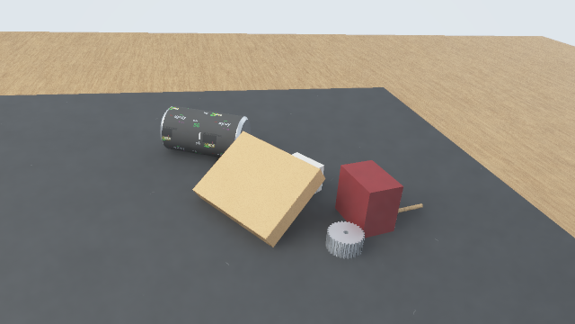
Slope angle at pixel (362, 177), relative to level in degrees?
1

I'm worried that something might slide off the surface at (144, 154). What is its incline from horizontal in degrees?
0

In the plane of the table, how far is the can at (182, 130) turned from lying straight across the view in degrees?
13

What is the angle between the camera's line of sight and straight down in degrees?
62

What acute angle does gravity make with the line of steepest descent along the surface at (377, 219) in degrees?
0

